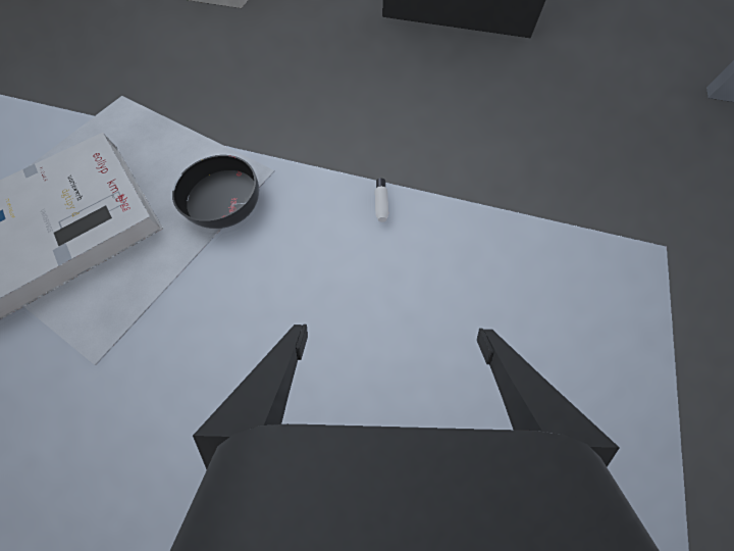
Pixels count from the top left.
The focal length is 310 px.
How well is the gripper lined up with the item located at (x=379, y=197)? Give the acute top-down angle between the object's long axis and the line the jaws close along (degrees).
88
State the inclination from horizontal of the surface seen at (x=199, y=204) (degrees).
0
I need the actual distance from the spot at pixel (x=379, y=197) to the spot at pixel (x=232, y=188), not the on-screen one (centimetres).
16
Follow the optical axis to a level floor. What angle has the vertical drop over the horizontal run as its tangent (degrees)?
65
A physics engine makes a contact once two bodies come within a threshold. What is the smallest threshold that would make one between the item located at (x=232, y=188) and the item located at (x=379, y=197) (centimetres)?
12
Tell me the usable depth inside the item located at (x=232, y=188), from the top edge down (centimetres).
2
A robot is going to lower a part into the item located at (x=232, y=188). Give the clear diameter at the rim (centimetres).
8
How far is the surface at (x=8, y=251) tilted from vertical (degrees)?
90
